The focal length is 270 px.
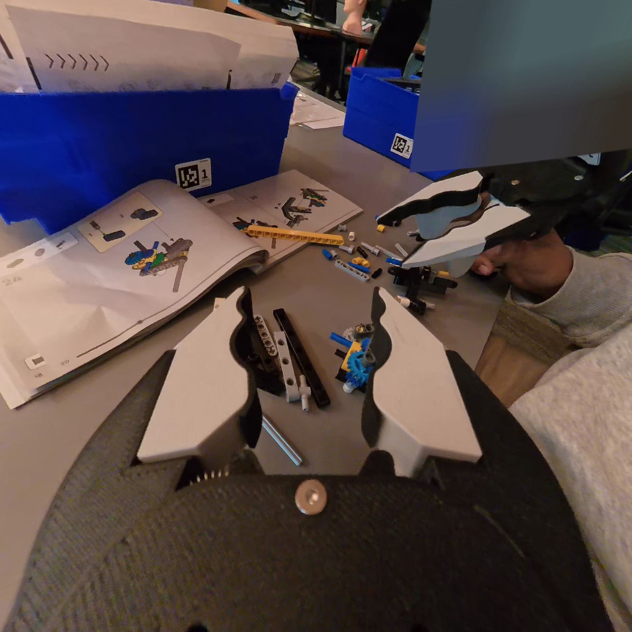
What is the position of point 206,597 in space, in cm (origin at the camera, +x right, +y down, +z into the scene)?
(-1.6, 4.1, 3.9)

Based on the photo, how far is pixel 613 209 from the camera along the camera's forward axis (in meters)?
1.199

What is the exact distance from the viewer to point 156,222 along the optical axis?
22.5cm

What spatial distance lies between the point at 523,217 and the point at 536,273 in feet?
0.280

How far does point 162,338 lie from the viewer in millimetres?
188

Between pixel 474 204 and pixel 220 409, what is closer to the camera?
pixel 220 409

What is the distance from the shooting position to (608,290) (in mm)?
260

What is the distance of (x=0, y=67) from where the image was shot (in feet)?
0.516

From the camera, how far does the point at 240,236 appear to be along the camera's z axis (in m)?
0.231

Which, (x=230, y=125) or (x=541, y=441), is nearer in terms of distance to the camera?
(x=541, y=441)

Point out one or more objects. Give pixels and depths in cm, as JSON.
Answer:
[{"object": "open instruction booklet", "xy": [137, 266], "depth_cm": 20.6}, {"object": "grey table", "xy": [307, 154], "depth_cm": 44.9}, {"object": "grey beam", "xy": [284, 367], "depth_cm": 18.5}, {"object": "blue bin", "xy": [137, 143], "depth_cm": 21.6}, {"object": "long yellow beam", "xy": [294, 236], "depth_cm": 28.3}, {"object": "black beam", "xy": [301, 355], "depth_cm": 19.4}]

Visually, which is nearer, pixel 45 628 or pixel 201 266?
pixel 45 628

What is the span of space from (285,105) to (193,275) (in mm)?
237

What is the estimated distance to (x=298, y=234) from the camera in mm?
281

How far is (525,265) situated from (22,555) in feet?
1.284

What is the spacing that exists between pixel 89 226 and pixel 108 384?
14.3 centimetres

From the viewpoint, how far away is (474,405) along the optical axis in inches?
2.86

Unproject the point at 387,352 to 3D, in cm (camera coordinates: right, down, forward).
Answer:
(2.6, 1.3, 9.5)
